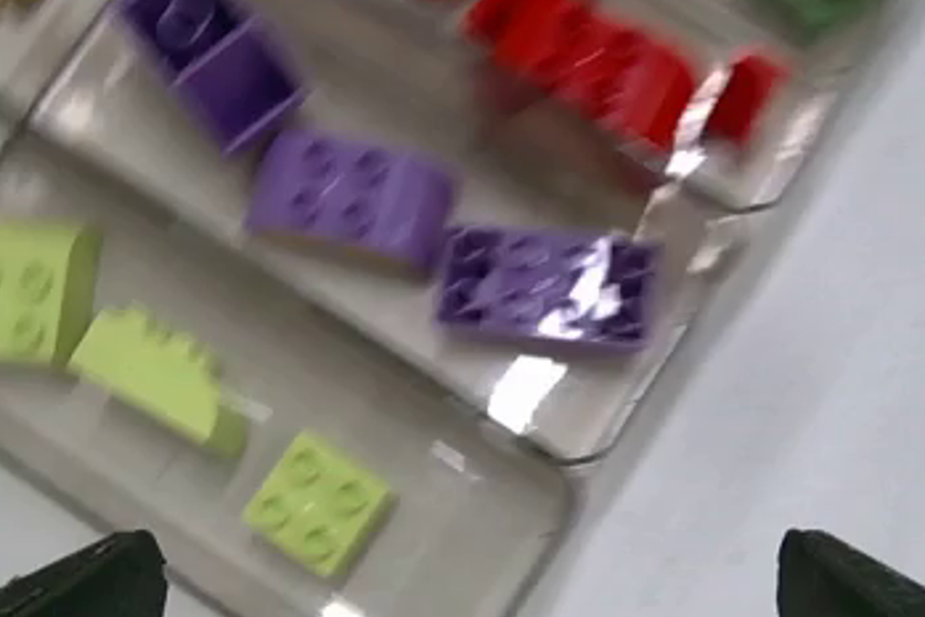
Tell me whether the green lego at (322, 504) needs to go down or up in the image to reach the green brick at (152, 366). Up.
To end up at the green lego at (322, 504), should the green brick at (152, 366) be nudged left or right? Right.
which way does the green lego at (322, 504) need to move to get to the purple brick at (515, 282)? left or right? Right.
is the purple brick at (515, 282) down or up from the green lego at (322, 504) in the photo? one word answer Up.
